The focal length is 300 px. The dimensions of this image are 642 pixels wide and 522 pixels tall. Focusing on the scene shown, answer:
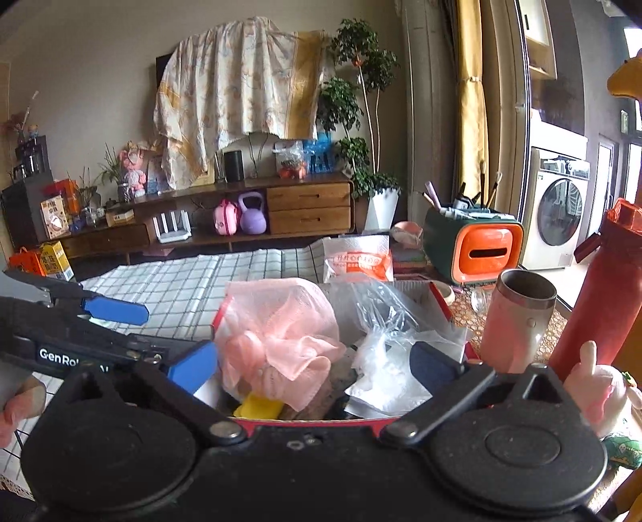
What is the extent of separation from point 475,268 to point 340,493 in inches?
22.22

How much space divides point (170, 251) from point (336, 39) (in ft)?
5.798

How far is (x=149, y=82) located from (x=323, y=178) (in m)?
1.441

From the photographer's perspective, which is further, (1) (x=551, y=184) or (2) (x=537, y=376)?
(1) (x=551, y=184)

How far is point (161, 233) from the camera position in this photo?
1.853 m

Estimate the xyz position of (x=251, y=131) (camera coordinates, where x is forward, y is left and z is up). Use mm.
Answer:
(1691, 401, 882)

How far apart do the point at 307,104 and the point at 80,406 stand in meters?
1.921

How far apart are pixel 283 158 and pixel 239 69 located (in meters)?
0.663

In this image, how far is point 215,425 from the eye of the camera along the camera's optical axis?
6.0 cm

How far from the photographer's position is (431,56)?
1.254 meters

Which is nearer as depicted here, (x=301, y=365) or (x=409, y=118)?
(x=301, y=365)

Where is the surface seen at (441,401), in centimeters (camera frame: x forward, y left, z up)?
(7.1, -3.4, -3.5)

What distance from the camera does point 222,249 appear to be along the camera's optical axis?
196.1cm

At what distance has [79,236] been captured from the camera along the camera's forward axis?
66.11 inches

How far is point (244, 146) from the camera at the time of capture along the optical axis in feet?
6.038

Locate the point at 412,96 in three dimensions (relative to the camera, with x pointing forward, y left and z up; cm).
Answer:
(146.5, -56.5, 103.0)

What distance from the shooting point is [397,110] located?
5.316ft

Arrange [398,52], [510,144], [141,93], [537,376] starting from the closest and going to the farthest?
[537,376], [510,144], [398,52], [141,93]

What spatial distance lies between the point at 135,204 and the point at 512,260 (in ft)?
6.700

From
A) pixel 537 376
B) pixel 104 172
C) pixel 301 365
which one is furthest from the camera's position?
pixel 104 172

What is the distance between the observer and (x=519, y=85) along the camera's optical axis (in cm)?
104.8

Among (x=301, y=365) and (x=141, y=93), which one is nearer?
(x=301, y=365)

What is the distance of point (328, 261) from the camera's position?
0.517 m
